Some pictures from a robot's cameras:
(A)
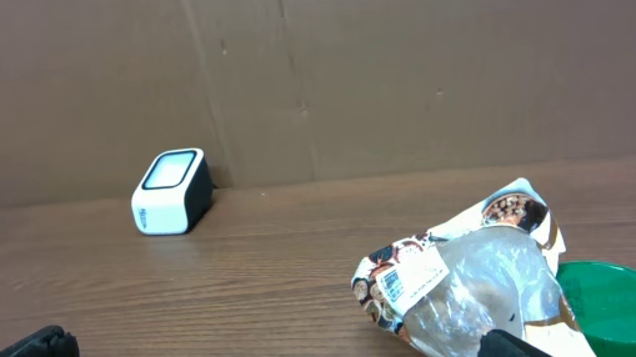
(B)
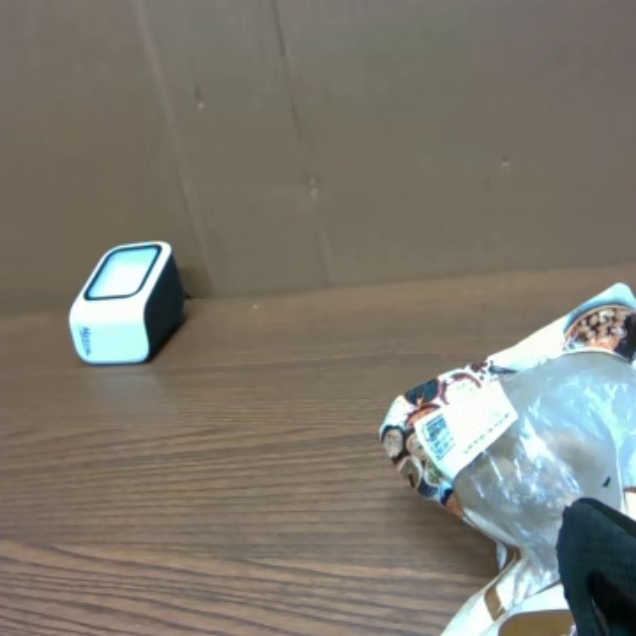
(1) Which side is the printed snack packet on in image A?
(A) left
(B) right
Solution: B
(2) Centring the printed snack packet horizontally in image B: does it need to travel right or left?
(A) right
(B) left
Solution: B
